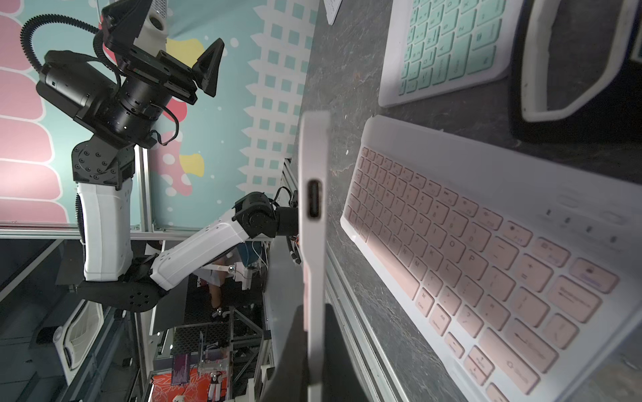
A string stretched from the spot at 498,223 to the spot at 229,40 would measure 697 millimetres.
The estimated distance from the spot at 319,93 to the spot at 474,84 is 371 millimetres.
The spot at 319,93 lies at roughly 505 millimetres from the camera.
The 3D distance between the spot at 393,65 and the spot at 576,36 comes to 165 millimetres.
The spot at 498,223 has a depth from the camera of 151 millimetres.
